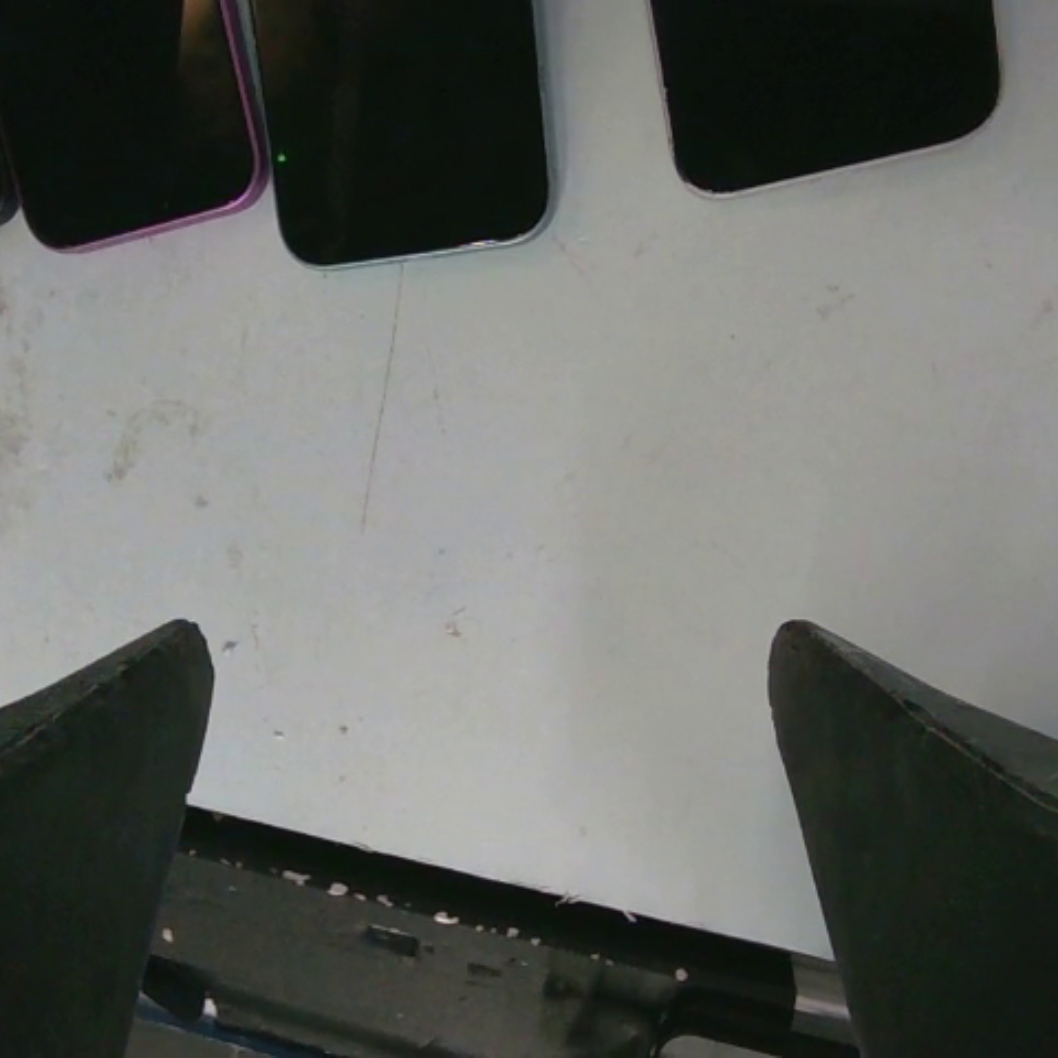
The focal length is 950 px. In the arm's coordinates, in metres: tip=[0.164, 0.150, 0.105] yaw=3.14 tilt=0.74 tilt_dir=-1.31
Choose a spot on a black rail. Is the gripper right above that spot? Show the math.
Black rail: at (474, 926)
Spot straight below the gripper: (581, 533)
Offset right in the picture ≈ -0.030 m
Offset up in the picture ≈ -0.115 m
Picture right, in the arm's axes = (cos(yaw), sin(yaw)) = (cos(3.14), sin(3.14)) = (-1.000, 0.002)
Picture up, in the arm's axes = (-sin(yaw), cos(yaw)) = (-0.002, -1.000)
Move = offset right × picture right + offset up × picture up = -0.030 × (-1.000, 0.002) + (-0.115) × (-0.002, -1.000) = (0.030, 0.115) m
Target = tip + move = (0.164, 0.150) + (0.030, 0.115) = (0.194, 0.265) m
Length of the move = √(0.030² + 0.115²) = 0.119 m
Lined up (within 0.02 m)? 0.119 ≥ 0.02, so no
